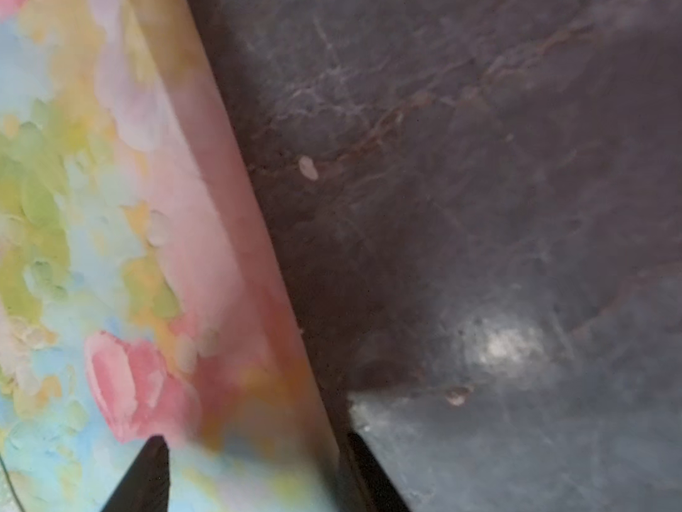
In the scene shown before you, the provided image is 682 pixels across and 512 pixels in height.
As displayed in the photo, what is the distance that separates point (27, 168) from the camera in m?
0.09

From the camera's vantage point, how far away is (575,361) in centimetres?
11.3

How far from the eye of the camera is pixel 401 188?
104mm

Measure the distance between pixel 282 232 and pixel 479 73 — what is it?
0.05 meters

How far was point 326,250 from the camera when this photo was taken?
0.354ft

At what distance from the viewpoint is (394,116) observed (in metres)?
0.10

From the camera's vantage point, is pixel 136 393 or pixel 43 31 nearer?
pixel 43 31

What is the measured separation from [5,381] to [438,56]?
14.2 cm

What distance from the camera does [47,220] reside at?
9.7cm

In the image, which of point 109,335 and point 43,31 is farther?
point 109,335

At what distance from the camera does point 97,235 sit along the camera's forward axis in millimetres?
99

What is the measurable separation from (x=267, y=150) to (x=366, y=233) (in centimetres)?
3.1

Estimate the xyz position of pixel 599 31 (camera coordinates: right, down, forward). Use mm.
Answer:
(50, -42, 95)

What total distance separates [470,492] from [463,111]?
0.292ft

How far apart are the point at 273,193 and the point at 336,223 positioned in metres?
0.02

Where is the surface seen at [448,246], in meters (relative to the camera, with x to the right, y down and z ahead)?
(0.024, -0.002, 0.107)

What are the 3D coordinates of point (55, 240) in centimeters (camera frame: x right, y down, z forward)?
(-7.5, -0.3, 9.9)

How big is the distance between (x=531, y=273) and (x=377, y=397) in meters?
0.05

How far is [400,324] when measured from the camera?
112 millimetres

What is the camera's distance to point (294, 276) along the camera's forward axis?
0.11m
